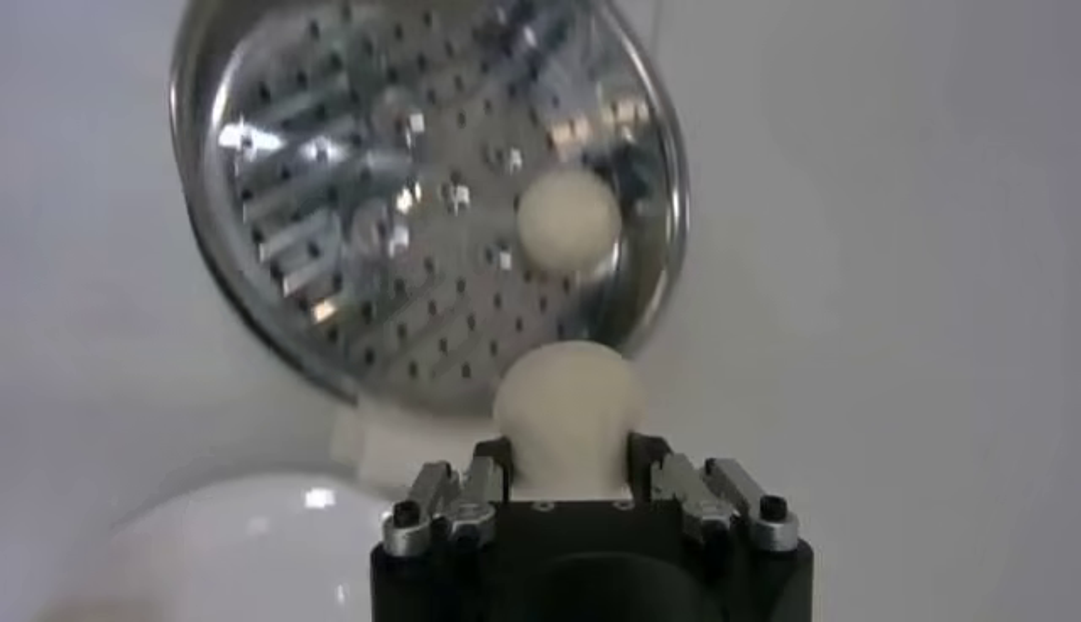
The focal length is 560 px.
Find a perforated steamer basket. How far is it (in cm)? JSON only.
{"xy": [377, 117], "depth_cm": 35.4}
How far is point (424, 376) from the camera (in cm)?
34.9
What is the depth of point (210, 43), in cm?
27.2
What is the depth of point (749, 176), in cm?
57.7
